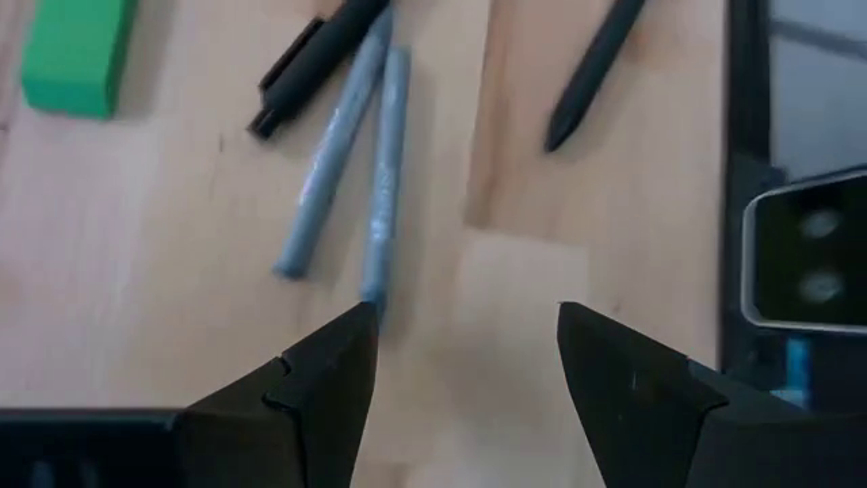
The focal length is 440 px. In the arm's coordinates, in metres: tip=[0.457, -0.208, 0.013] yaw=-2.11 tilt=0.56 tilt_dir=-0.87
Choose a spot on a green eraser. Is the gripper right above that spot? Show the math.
Green eraser: at (80, 56)
Spot straight below the gripper: (456, 325)
Offset right in the picture ≈ -0.103 m
Offset up in the picture ≈ 0.071 m
Picture right, in the arm's axes = (cos(yaw), sin(yaw)) = (cos(-2.11), sin(-2.11)) = (-0.513, -0.858)
Picture up, in the arm's axes = (-sin(yaw), cos(yaw)) = (0.858, -0.513)
Move = offset right × picture right + offset up × picture up = -0.103 × (-0.513, -0.858) + 0.071 × (0.858, -0.513) = (0.114, 0.052) m
New position = tip + move = (0.457, -0.208) + (0.114, 0.052) = (0.571, -0.156) m
Distance to move = √(0.114² + 0.052²) = 0.125 m
Lined up (within 0.02 m)? 0.125 ≥ 0.02, so no
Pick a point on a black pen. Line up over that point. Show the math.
Black pen: at (319, 61)
Spot straight below the gripper: (456, 325)
Offset right in the picture ≈ -0.042 m
Offset up in the picture ≈ 0.075 m
Picture right, in the arm's axes = (cos(yaw), sin(yaw)) = (cos(-2.11), sin(-2.11)) = (-0.513, -0.858)
Picture up, in the arm's axes = (-sin(yaw), cos(yaw)) = (0.858, -0.513)
Move = offset right × picture right + offset up × picture up = -0.042 × (-0.513, -0.858) + 0.075 × (0.858, -0.513) = (0.086, -0.002) m
New position = tip + move = (0.457, -0.208) + (0.086, -0.002) = (0.543, -0.210) m
Distance to move = √(0.086² + (-0.002)²) = 0.086 m
Lined up already (within 0.02 m)? 0.086 ≥ 0.02, so no
